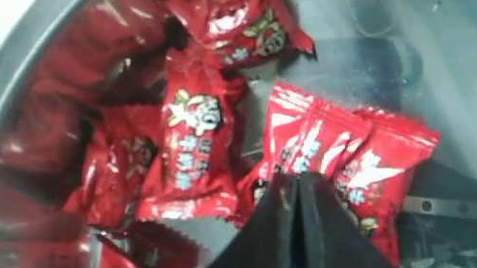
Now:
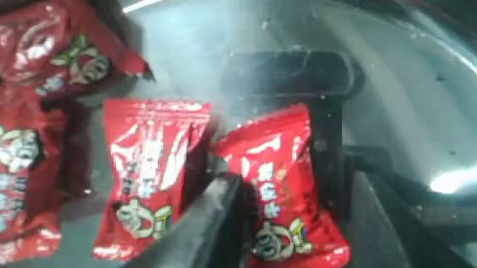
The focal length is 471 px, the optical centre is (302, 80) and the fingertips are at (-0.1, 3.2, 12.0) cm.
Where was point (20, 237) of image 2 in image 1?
[200, 196]
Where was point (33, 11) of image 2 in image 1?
out of view
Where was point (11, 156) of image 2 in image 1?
[198, 120]
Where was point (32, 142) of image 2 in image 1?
[214, 108]
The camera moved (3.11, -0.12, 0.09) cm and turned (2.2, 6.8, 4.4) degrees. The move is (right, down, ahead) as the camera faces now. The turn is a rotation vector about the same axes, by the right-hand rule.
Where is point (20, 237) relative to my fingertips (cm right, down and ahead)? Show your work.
In image 1: (200, 196)
Lens distortion: small
Without the rotation = (200, 196) rotated by (-2.2, -6.8, -4.4) degrees = (149, 230)
Parallax in x = 149 - 20 = 129 px
Pixels from centre = 149 - 302 = -153 px
Depth = (focal length * move right - pixels from centre * move ahead) / parallax = (471 * 3.11 - (-153) * 0.09) / 129 = (1464.81 - (-13.77)) / 129 = 1478.58 / 129 = 11.5 cm
Right of the camera = (x - centre x) * depth / focal length = (20 - 302) * 11.5 / 471 = -6.9 cm
Down from the camera = (y - centre y) * depth / focal length = (237 - 80) * 11.5 / 471 = 3.8 cm
From the fingertips = (right, down, depth) - fingertips = (-6.9, 3.8, 11.5) - (-0.1, 3.2, 12.0) = (-6.8, 0.6, -0.5) cm
Between the fingers? no
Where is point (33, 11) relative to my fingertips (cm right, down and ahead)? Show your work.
In image 1: out of view, so can't triangulate
Depth ~ 11.8 cm
Right of the camera = (x - centre x) * depth / focal length = (33 - 302) * 11.8 / 471 = -6.7 cm
Down from the camera = (y - centre y) * depth / focal length = (11 - 80) * 11.8 / 471 = -1.7 cm
From the fingertips = (right, down, depth) - fingertips = (-6.7, -1.7, 11.8) - (-0.1, 3.2, 12.0) = (-6.6, -4.9, -0.2) cm
Between the fingers? no
